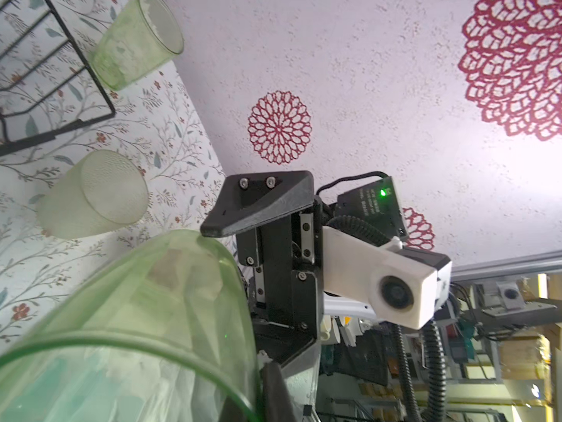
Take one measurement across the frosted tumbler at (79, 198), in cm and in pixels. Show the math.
True size ≈ 12.8 cm
Opposite edges: (37, 213), (143, 177)
Size in pixels = √((143 − 37)² + (213 − 177)²) = 112 px
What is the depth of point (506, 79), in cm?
50.1
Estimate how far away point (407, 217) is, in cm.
67.3
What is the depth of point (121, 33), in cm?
36.9
